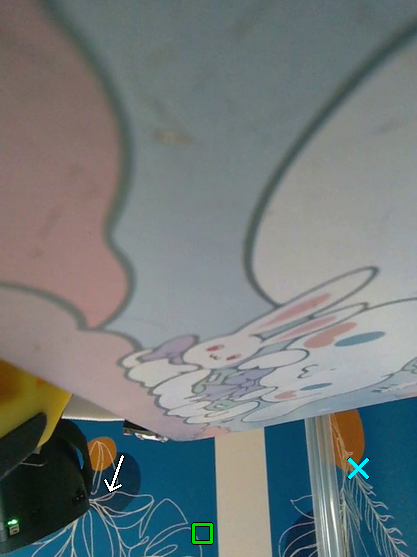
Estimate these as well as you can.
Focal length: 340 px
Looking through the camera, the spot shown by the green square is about 26 in away.
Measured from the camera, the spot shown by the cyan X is 26 in away.
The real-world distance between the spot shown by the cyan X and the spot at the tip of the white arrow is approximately 19 in.
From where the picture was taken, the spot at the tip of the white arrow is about 25 in away.
